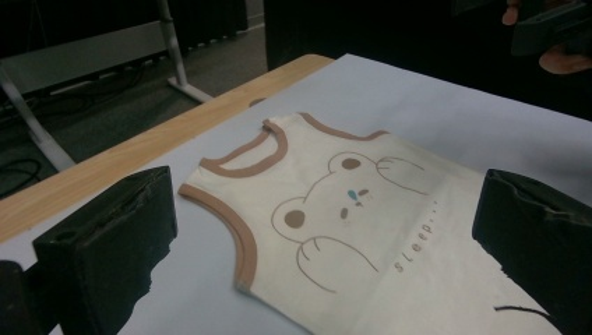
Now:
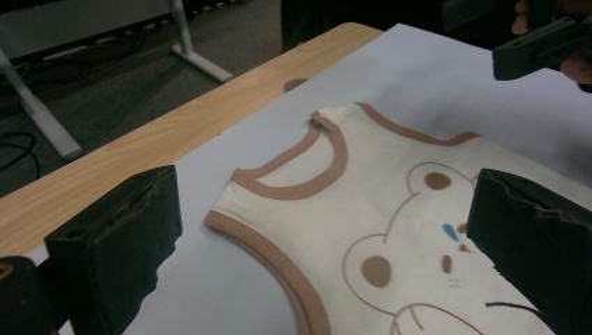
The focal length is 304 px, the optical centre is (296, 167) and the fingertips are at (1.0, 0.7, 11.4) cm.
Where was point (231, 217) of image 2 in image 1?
[197, 187]
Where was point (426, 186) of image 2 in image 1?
[341, 167]
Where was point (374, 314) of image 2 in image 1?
[289, 243]
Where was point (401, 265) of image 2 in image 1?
[312, 215]
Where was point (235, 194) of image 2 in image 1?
[201, 174]
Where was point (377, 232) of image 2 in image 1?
[300, 196]
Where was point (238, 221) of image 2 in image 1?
[201, 190]
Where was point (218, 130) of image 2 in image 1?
[194, 135]
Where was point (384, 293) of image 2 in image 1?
[298, 231]
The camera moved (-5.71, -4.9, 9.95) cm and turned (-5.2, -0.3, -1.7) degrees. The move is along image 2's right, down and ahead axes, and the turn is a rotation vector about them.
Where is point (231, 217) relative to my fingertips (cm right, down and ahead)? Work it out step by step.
In image 1: (197, 187)
Lens distortion: small
Without the rotation = (197, 187) rotated by (5.2, 0.3, 1.7) degrees = (199, 156)
Parallax in y = 156 − 217 = -61 px
Pixels from centre = 156 − 167 = -11 px
Depth = (focal length × move down − pixels from centre × move ahead) / parallax = (304 × (-4.9) − (-11) × 9.95) / (-61) = (-1489.6 − (-109.45)) / (-61) = -1380.15 / (-61) = 22.6 cm
Right of the camera = (x − centre x) × depth / focal length = (231 − 296) × 22.6 / 304 = -4.8 cm
Down from the camera = (y − centre y) × depth / focal length = (217 − 167) × 22.6 / 304 = 3.7 cm
Offset = (right, down, depth) − fingertips = (-4.8, 3.7, 22.6) − (1.0, 0.7, 11.4) = (-5.8, 3.0, 11.2) cm
Between the fingers? no
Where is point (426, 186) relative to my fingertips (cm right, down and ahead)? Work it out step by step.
In image 1: (341, 167)
Lens distortion: small
Without the rotation = (341, 167) rotated by (5.2, 0.3, 1.7) degrees = (343, 141)
Parallax in x = 343 − 426 = -83 px
Pixels from centre = 343 − 296 = 47 px
Depth = (focal length × move right − pixels from centre × move ahead) / parallax = (304 × (-5.71) − 47 × 9.95) / (-83) = (-1735.84 − 467.65) / (-83) = -2203.49 / (-83) = 26.5 cm
Right of the camera = (x − centre x) × depth / focal length = (426 − 296) × 26.5 / 304 = 11.3 cm
Down from the camera = (y − centre y) × depth / focal length = (186 − 167) × 26.5 / 304 = 1.7 cm
Offset = (right, down, depth) − fingertips = (11.3, 1.7, 26.5) − (1.0, 0.7, 11.4) = (10.3, 1.0, 15.1) cm
Between the fingers? no
